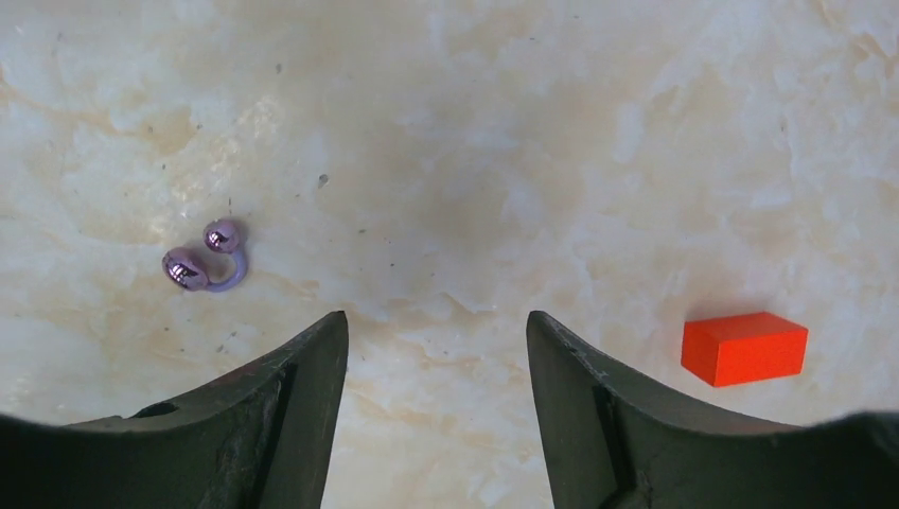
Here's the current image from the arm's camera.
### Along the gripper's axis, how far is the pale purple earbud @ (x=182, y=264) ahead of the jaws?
The forward offset of the pale purple earbud @ (x=182, y=264) from the gripper's fingertips along the tool axis is 2.7 centimetres.

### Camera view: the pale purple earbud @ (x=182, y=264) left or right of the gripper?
The side of the gripper that the pale purple earbud @ (x=182, y=264) is on is the left.

